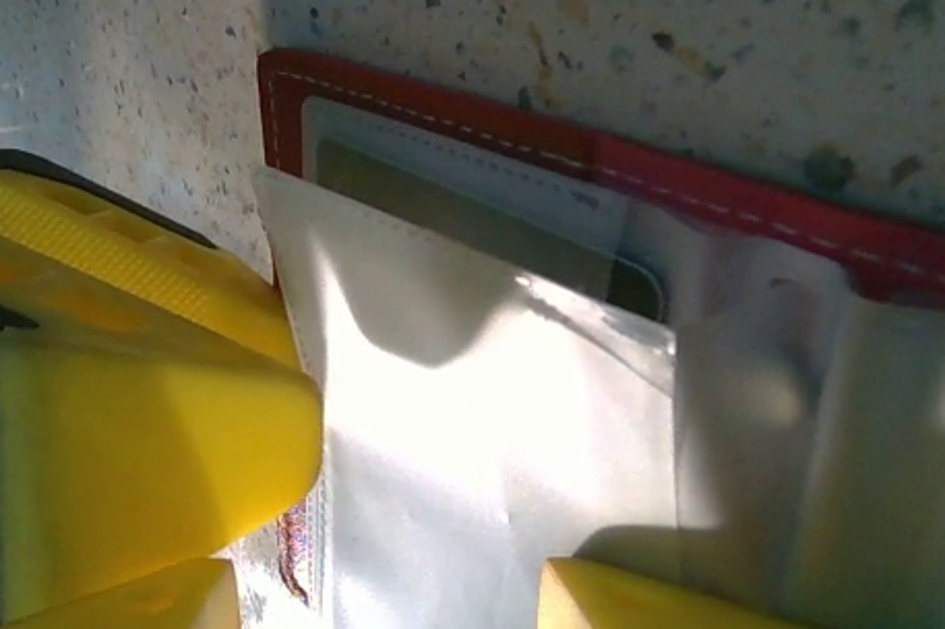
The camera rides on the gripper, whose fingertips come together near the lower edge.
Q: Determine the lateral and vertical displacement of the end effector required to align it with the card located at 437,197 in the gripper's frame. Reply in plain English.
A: The alignment correction needed for the card located at 437,197 in gripper coordinates is 0.5 cm right and 4.1 cm up.
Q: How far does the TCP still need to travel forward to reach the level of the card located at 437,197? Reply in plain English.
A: Along the gripper's pointing direction, the card located at 437,197 lies ahead of the fingertips by 2.1 cm.
